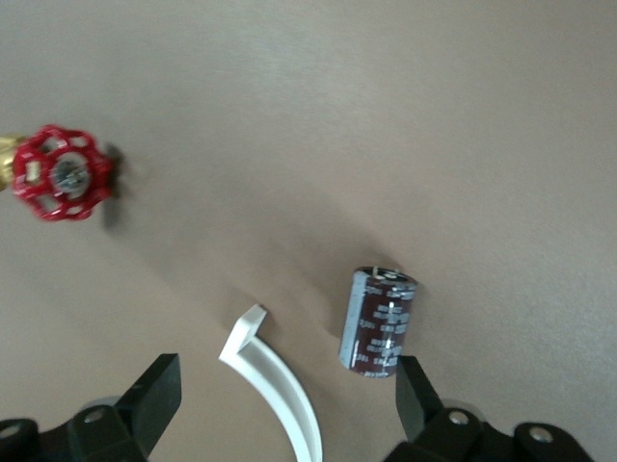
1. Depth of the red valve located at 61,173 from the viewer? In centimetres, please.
about 18.7 cm
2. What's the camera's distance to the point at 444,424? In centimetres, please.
about 10.2 cm
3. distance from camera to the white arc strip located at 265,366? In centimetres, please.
about 20.0 cm
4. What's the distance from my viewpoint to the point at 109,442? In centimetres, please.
about 9.0 cm
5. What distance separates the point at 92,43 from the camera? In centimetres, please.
about 21.5 cm
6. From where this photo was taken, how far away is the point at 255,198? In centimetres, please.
about 20.5 cm
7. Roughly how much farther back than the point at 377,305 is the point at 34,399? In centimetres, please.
about 9.0 cm
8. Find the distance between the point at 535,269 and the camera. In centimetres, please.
about 17.9 cm
